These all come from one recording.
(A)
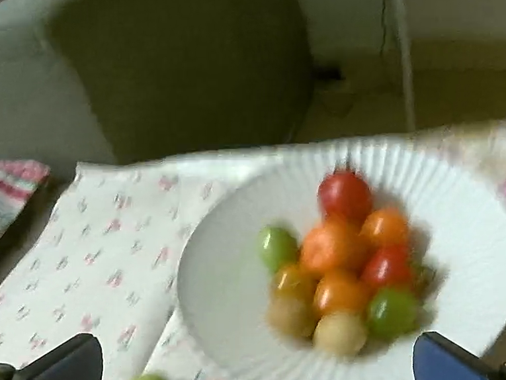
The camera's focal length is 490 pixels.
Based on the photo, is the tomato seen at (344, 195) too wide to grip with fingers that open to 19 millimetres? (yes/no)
yes
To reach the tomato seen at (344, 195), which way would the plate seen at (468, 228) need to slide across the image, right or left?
left
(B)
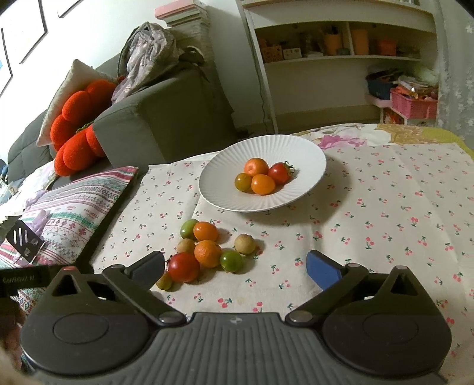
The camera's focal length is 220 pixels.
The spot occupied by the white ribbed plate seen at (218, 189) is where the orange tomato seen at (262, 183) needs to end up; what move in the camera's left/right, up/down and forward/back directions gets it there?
left by 70 millimetres, then down by 7 millimetres, then forward by 27 millimetres
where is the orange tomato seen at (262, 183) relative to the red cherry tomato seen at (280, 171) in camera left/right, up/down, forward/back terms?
left by 30 millimetres, then down by 19 millimetres, then back by 5 millimetres
